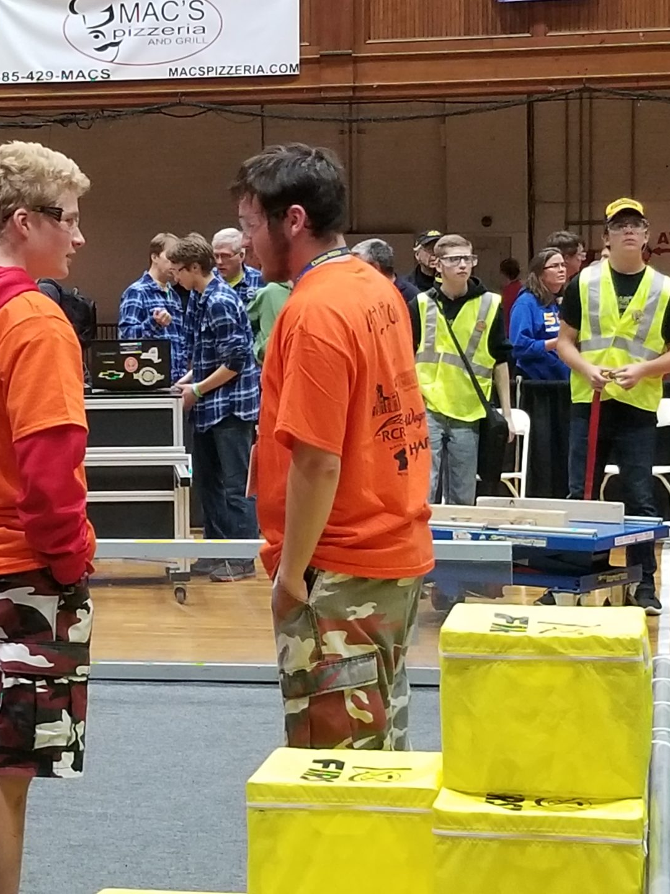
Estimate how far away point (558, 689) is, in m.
2.520
